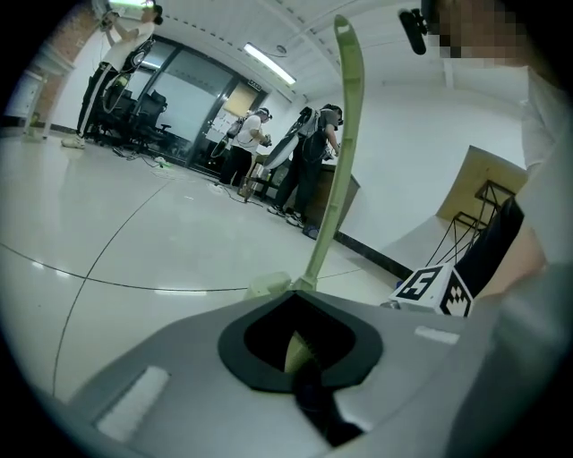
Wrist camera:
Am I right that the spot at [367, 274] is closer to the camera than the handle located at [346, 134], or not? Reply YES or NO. NO
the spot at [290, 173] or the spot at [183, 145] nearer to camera spot at [290, 173]
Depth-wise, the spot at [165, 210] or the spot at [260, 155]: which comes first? spot at [165, 210]
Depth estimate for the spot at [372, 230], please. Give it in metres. 1.35
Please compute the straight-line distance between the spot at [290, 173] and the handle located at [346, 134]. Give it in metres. 1.43
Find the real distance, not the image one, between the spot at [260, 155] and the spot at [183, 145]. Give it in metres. 1.73
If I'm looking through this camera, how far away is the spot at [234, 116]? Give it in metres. 2.50
